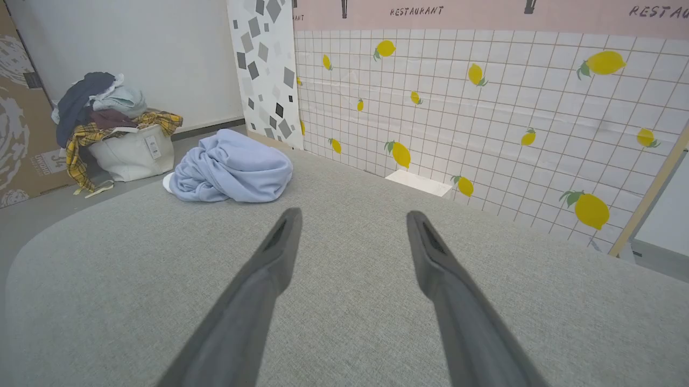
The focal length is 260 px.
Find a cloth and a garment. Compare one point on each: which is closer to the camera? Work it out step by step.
Cloth: at (233, 167), depth: about 37.9 cm
Garment: at (97, 81), depth: about 115.6 cm
Compare the depths: 37.9 < 115.6
Answer: cloth
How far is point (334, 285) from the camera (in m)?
0.27
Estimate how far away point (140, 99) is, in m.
1.25
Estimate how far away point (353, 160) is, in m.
1.19
